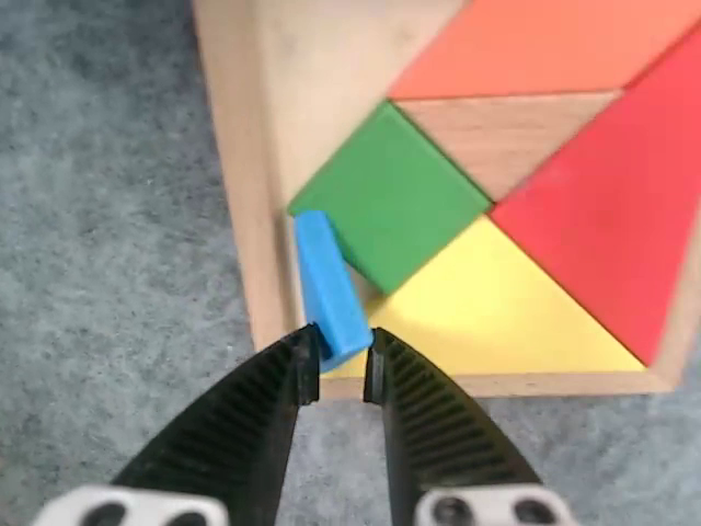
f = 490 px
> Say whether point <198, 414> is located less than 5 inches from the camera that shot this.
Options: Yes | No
Yes
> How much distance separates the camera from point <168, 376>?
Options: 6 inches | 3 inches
6 inches
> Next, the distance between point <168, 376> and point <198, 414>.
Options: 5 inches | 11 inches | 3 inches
3 inches
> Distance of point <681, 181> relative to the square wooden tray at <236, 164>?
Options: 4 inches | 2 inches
4 inches
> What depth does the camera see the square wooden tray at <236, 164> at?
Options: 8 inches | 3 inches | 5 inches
5 inches
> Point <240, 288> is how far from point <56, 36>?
3 inches
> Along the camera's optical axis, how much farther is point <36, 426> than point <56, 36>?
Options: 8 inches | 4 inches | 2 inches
2 inches
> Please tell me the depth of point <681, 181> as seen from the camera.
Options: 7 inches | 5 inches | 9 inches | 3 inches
5 inches
